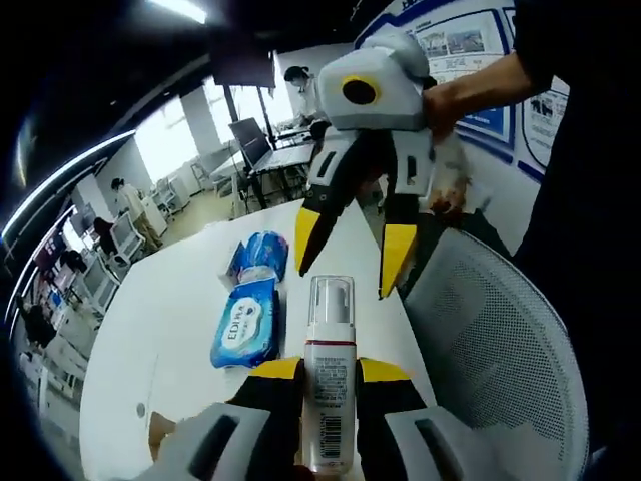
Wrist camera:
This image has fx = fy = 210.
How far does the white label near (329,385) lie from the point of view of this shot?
Looks like 9.2 cm.

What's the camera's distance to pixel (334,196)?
I'd estimate 14.9 cm.

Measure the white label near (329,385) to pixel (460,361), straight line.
I get 24.1 cm.

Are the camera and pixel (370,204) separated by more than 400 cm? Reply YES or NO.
NO

